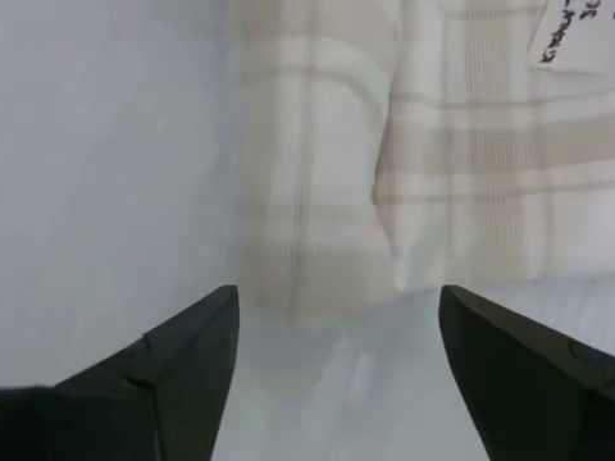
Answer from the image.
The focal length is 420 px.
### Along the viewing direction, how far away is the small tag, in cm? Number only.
17.1

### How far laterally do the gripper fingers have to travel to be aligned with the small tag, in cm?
11.0 right

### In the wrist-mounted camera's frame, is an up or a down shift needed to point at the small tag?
up

